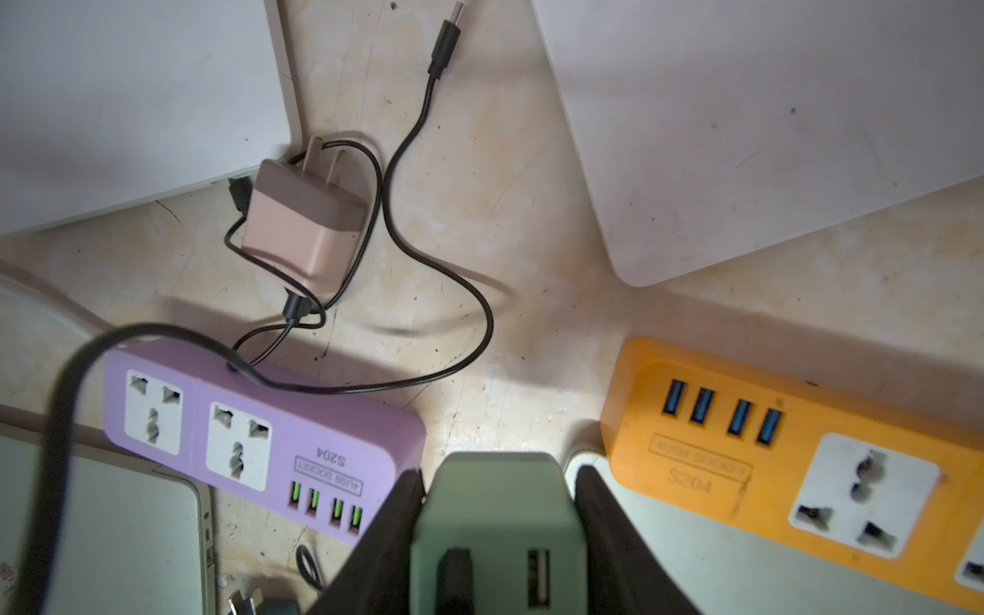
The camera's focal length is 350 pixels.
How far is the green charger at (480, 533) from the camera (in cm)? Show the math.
Real size: about 3.5 cm
Opposite edges: (413, 533), (583, 533)
Size in the image = 583 - 413 = 170 px
Depth = focal length * real size / size in the image = 350 * 3.5 / 170 = 7.2 cm
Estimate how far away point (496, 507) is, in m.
0.078
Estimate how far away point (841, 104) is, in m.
0.118
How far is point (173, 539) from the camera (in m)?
0.203
